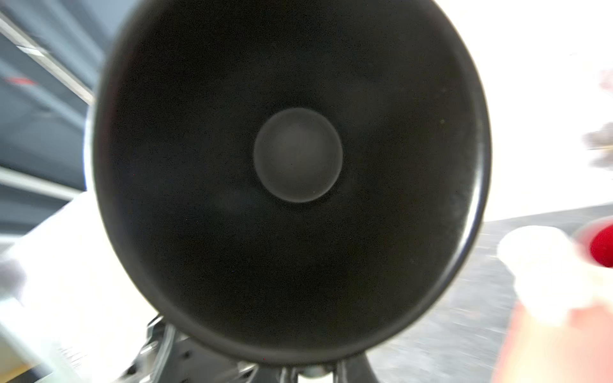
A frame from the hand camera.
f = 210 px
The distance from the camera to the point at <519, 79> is sixteen inches.
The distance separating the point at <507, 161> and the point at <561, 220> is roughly six inches.
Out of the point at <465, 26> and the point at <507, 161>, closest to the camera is the point at <465, 26>.
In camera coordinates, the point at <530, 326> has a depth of fourteen inches.
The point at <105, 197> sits two inches from the camera.
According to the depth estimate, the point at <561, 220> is seventeen inches from the camera.
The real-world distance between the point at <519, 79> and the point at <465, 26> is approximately six inches.
